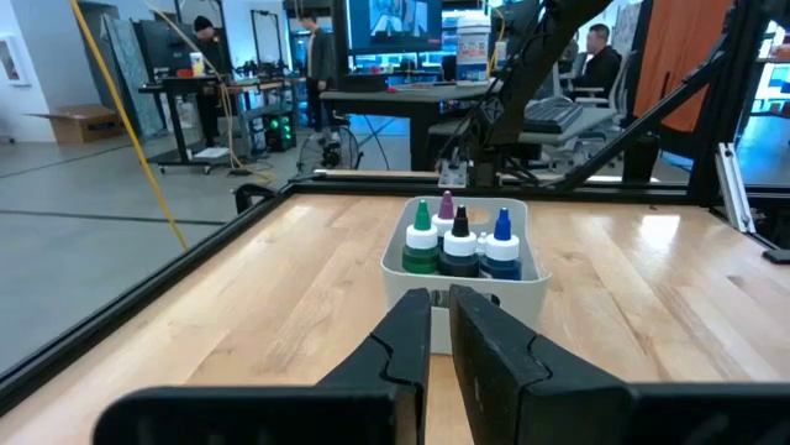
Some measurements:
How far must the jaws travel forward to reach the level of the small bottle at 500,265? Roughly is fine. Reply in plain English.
Counting only the direction the gripper points, the small bottle at 500,265 is ahead of the jaw tips by 0.20 metres.
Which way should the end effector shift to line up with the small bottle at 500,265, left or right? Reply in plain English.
From the hand's current position, the small bottle at 500,265 is to the right.
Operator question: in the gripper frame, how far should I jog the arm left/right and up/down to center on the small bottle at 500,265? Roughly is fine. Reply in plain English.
The sideways and vertical offset from the gripper's axis to the small bottle at 500,265 is 0.07 metres right and 0.09 metres down.
